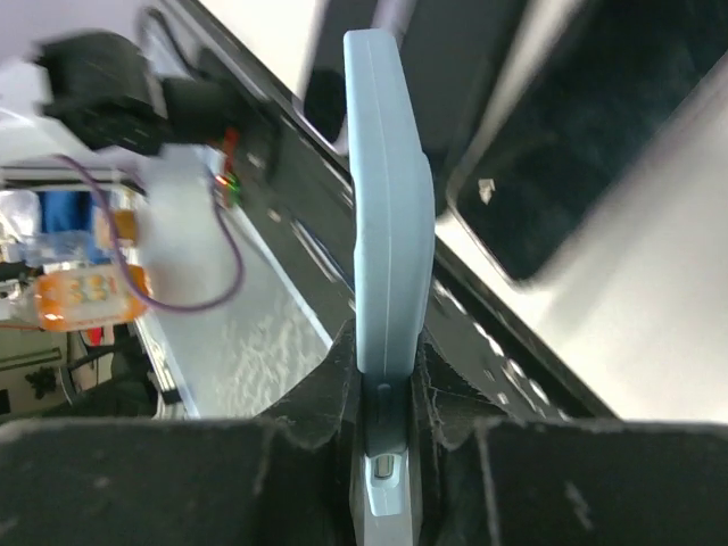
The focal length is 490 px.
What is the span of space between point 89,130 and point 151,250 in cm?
40.7

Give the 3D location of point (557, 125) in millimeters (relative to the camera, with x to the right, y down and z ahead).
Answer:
(85, -64, 210)

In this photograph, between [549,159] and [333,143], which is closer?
[549,159]

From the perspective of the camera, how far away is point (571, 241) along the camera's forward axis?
211 millimetres

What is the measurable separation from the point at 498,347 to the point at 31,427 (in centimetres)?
24.8

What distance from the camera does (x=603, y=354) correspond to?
21.4 centimetres

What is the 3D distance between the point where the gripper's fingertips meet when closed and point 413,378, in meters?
0.052

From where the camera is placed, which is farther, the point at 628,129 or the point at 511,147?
the point at 511,147

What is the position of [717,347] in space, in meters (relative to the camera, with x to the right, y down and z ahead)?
(0.134, 0.028, 0.177)

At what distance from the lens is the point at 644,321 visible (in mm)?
198

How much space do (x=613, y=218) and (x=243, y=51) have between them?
38.7 cm

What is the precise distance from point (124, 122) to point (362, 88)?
365mm

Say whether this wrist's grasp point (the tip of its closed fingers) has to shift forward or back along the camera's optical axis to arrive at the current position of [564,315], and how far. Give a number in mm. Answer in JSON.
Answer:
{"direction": "forward", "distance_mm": 79}

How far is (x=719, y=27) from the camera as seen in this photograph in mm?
158

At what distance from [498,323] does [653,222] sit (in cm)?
9.7

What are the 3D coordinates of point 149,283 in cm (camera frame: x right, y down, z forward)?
(-34.6, 1.8, 81.9)

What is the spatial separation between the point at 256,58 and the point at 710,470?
1.578ft

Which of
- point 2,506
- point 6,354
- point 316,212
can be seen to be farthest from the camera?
point 6,354

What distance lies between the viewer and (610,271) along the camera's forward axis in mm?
207

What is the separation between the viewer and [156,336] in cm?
83.4

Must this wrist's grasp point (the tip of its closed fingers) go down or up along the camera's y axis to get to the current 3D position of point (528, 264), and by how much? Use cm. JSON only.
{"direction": "up", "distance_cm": 2.1}

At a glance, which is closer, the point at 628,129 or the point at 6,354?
the point at 628,129

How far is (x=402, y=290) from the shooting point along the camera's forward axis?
0.275ft

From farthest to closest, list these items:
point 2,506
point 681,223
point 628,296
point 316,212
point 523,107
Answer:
point 316,212 > point 523,107 > point 628,296 > point 681,223 > point 2,506

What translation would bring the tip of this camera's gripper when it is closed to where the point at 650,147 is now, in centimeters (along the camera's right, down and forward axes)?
(10.1, -6.5, 3.1)

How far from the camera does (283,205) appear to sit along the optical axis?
42.8 cm

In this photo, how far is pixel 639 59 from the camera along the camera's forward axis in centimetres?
17.9
